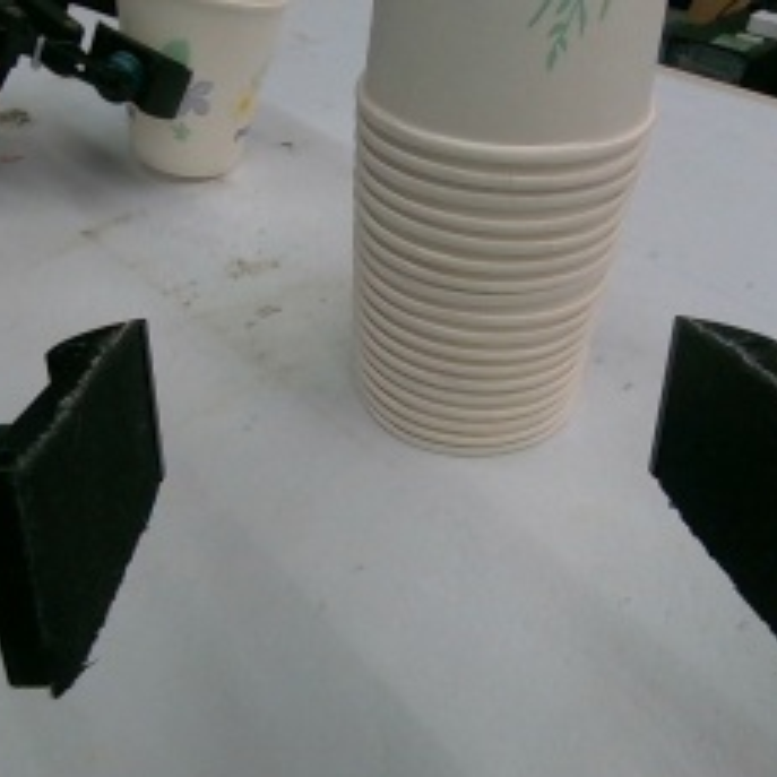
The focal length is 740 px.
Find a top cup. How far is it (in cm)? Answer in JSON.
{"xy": [500, 72], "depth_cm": 14.8}
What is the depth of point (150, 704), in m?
0.163
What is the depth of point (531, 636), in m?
0.176
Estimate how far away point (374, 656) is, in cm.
17.2
